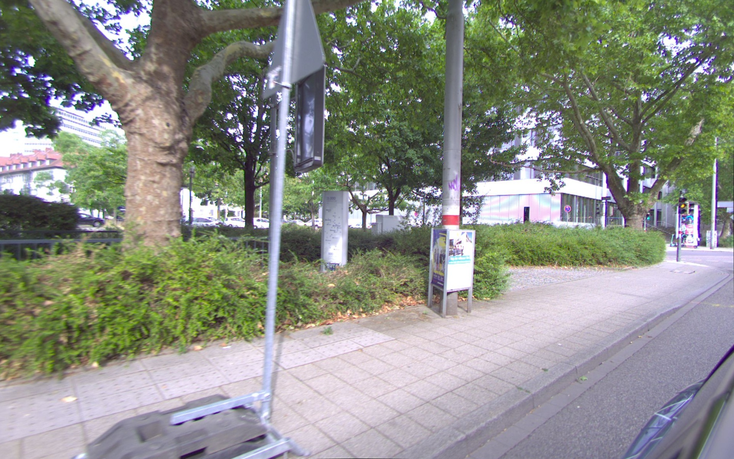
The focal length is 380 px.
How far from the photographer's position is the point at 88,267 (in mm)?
3596

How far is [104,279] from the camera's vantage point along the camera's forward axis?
352cm

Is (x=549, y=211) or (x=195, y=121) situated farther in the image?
(x=549, y=211)

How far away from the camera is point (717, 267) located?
52.4ft

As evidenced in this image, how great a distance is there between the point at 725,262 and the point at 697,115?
767 centimetres

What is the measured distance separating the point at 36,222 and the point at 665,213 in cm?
8415

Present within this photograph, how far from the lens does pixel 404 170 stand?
1969 cm

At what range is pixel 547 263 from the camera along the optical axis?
13.8 meters

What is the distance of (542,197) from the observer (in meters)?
43.7

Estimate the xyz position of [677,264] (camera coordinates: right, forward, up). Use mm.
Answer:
(13251, 15948, -1606)

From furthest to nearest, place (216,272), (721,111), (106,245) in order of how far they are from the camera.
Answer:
(721,111) → (216,272) → (106,245)

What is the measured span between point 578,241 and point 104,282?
15224 mm

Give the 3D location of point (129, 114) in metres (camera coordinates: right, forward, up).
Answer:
(-2.48, 4.05, 1.14)

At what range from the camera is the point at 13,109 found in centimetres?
1269

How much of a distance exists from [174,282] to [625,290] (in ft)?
30.8

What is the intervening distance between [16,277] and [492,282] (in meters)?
7.07

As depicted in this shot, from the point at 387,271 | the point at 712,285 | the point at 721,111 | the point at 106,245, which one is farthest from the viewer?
the point at 721,111

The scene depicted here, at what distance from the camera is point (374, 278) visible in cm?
600

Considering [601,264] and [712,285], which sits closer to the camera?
[712,285]

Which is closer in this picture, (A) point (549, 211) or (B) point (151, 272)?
(B) point (151, 272)

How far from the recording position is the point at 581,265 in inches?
544

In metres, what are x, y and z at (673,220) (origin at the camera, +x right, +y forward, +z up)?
(54.18, 66.05, 0.84)

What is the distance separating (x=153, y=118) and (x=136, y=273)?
162cm
